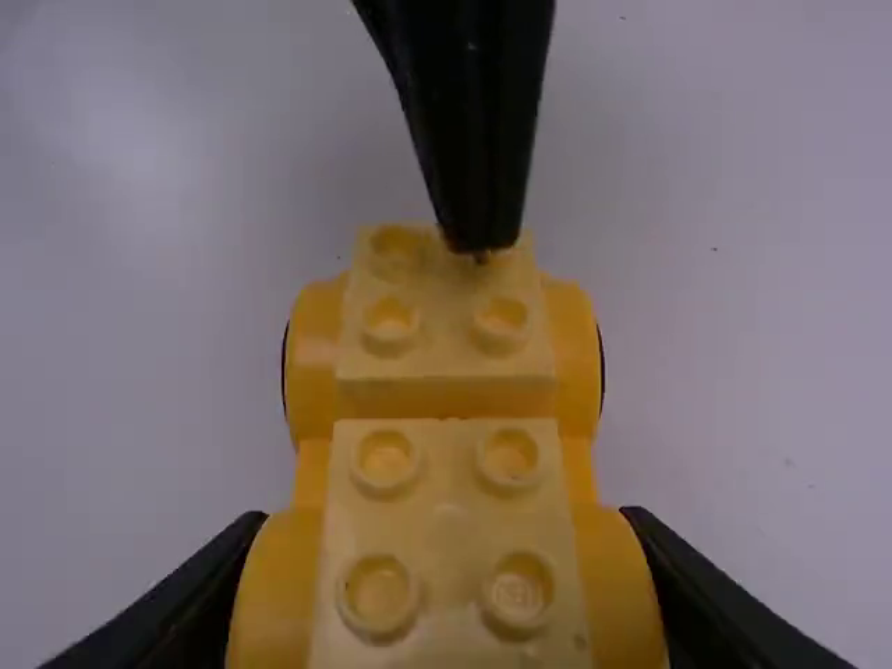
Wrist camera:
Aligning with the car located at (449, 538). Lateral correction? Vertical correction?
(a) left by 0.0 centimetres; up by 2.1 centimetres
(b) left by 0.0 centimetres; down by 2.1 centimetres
a
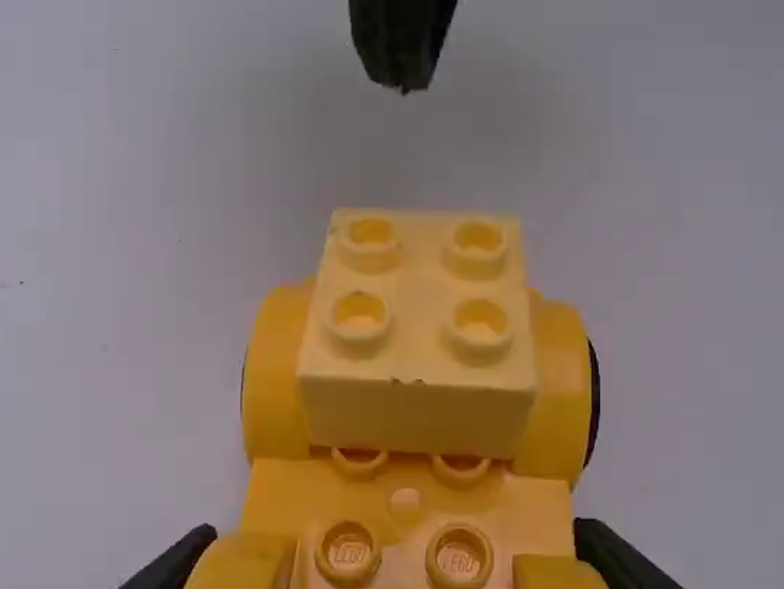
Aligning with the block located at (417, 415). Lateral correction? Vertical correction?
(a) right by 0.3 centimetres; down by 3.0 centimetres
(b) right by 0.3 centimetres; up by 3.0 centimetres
b
